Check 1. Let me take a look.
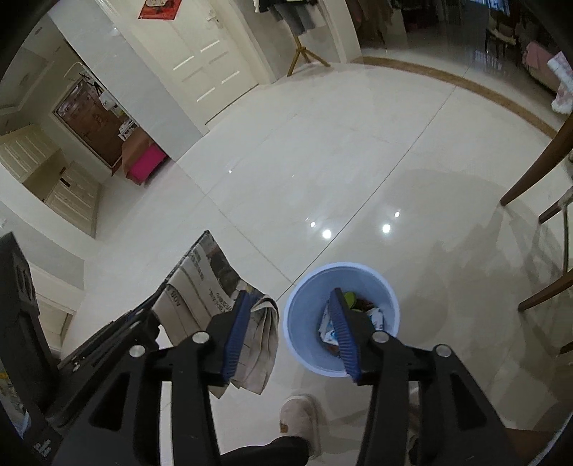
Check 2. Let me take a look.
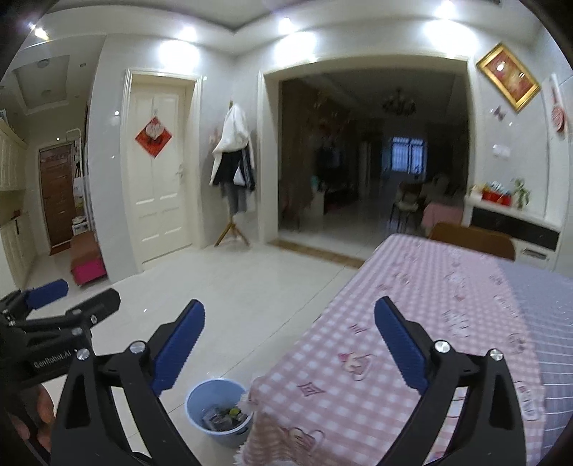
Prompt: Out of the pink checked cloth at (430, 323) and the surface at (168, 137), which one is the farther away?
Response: surface at (168, 137)

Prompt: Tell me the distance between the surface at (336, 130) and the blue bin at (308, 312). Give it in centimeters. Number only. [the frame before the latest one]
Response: 98.0

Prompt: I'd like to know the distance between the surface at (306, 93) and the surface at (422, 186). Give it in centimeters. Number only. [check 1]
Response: 120.6

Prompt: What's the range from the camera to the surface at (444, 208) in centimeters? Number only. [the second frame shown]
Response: 260.1

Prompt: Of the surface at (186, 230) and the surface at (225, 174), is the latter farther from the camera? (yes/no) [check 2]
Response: no

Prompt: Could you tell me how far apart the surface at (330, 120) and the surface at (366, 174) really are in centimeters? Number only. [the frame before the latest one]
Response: 49.9

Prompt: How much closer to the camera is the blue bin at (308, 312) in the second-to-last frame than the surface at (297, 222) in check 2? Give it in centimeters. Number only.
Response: 267.6

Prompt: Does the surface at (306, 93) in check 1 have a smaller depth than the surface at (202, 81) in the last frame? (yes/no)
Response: yes

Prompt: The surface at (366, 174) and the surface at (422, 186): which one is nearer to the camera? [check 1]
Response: surface at (422, 186)

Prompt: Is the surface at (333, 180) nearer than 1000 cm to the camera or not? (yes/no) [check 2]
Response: yes

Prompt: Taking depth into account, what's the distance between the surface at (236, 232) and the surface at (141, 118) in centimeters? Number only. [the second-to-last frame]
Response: 132.6

